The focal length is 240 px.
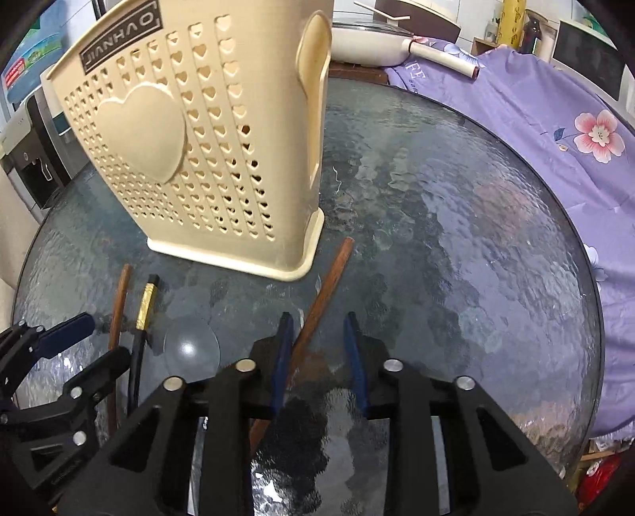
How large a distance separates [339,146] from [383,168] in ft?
0.178

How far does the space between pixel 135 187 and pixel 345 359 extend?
0.149 metres

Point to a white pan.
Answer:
(381, 44)

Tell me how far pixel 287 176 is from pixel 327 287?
78 millimetres

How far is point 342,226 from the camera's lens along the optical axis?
0.171m

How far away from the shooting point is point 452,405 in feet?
0.192

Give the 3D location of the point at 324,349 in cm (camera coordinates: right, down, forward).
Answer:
(0.4, 4.9, 12.3)

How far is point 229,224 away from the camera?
11.5cm

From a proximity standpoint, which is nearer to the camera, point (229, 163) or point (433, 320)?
point (229, 163)

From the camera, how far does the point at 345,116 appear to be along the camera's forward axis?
286 millimetres

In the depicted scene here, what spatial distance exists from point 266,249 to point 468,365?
135 millimetres

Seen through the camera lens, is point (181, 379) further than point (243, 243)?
No

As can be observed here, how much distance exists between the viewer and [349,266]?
0.502 feet

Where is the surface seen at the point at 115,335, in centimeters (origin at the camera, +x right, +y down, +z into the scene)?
(-13.6, 5.3, 11.6)

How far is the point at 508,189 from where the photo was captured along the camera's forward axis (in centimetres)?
20.9

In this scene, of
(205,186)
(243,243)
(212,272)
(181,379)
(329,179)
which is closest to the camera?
(181,379)

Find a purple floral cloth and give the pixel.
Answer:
[556,119]

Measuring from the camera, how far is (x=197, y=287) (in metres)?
0.143

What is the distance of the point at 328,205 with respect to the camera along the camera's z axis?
0.602 feet
